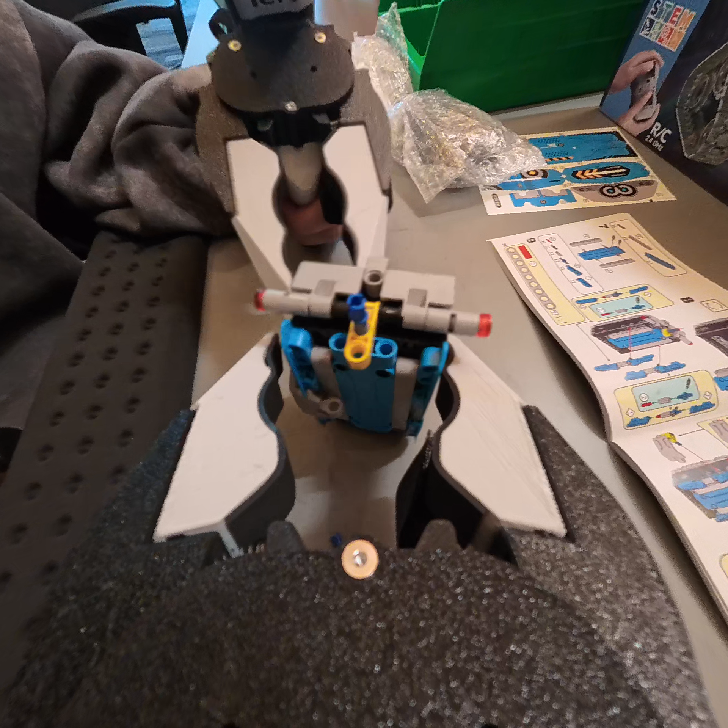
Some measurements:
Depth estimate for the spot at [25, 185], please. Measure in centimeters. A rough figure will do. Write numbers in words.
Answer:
twenty-three centimetres
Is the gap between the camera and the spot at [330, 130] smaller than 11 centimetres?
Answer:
no
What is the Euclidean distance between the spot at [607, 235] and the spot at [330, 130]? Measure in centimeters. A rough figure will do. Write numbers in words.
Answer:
twenty-five centimetres
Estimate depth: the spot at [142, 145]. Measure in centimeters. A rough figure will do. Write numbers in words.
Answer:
twenty-four centimetres
